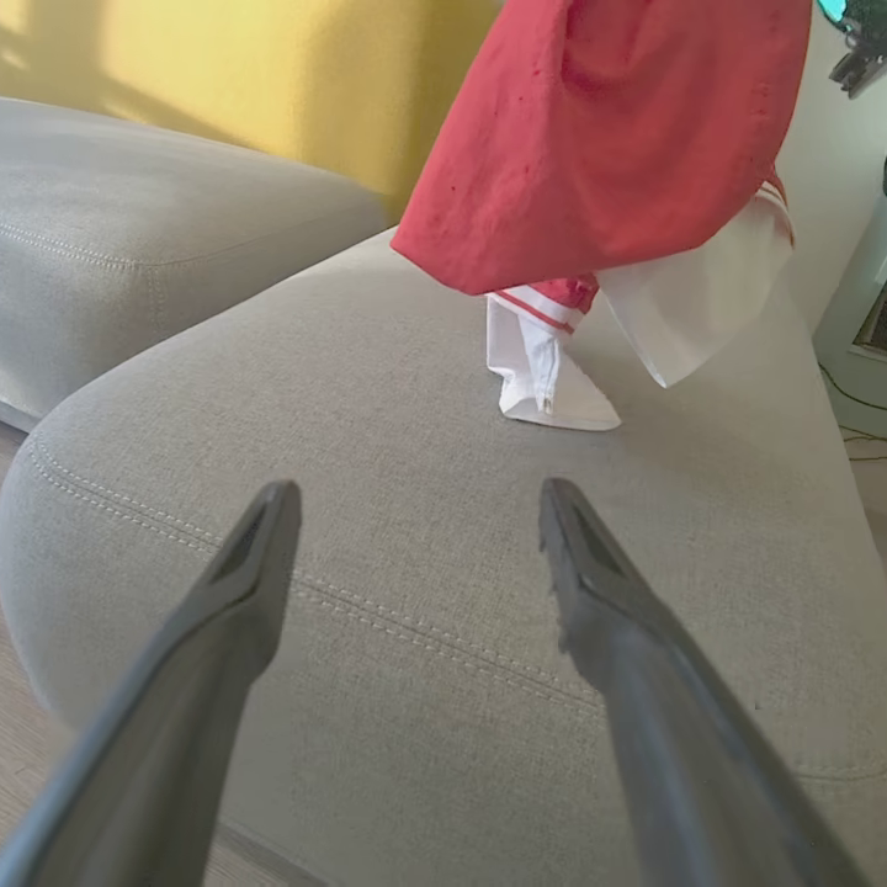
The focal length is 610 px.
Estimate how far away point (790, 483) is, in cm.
36.8
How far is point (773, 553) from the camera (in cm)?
31.6
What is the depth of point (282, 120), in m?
1.042
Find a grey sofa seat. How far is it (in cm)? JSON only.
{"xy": [425, 765], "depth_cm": 27.7}
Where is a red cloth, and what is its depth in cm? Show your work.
Position in the image: (612, 133)
Edge pixels: (434, 147), (779, 147)
Size in the image = 779 - 434 = 345 px
Real size: about 13.8 cm
Distance from the camera = focal length * real size / size in the image = 610 * 13.8 / 345 = 24.4 cm
